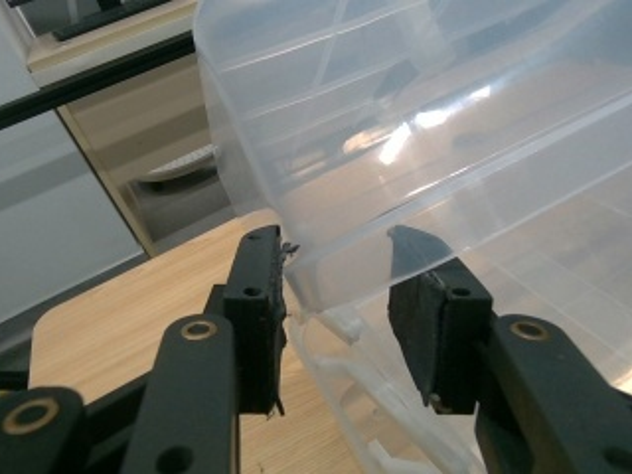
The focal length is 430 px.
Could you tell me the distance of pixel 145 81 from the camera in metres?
1.271

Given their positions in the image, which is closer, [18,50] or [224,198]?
[18,50]

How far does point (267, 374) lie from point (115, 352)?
0.373 m

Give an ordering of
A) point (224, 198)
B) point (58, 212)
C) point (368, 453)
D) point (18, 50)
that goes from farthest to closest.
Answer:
point (224, 198)
point (58, 212)
point (18, 50)
point (368, 453)

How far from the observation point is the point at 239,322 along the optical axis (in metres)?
0.077

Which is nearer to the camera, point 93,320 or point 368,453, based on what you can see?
point 368,453

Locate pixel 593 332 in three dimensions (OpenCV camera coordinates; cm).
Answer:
(18.5, 6.4, 29.6)

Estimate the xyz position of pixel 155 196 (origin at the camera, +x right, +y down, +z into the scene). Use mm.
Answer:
(-743, -187, 1939)

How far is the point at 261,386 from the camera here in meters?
0.081

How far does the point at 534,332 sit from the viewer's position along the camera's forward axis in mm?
74

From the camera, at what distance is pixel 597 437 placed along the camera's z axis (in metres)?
0.052

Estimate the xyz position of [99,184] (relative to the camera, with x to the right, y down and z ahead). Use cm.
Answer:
(-68.1, -16.5, 131.0)

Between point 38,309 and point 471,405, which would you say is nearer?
point 471,405

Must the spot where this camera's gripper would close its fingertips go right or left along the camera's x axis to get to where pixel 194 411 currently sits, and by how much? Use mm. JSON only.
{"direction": "left", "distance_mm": 19}

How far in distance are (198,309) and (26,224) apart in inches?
44.64

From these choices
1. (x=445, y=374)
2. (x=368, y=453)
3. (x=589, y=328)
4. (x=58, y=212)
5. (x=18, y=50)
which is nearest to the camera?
(x=445, y=374)

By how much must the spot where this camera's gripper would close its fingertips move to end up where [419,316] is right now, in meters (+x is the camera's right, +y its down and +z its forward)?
(0.018, 0.010, -0.022)

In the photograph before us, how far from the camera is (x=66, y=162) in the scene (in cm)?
123.0

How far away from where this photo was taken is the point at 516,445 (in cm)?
6.9

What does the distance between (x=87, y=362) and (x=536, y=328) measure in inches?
16.55

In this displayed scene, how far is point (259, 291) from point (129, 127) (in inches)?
55.04

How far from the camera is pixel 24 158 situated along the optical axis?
3.850ft

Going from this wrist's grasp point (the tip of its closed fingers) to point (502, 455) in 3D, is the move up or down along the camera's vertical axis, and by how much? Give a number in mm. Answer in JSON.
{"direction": "down", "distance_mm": 26}

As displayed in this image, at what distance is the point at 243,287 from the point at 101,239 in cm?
148.0

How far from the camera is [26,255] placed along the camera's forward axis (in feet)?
4.224

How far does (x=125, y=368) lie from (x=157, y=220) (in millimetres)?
1495

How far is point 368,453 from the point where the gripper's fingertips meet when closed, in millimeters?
204
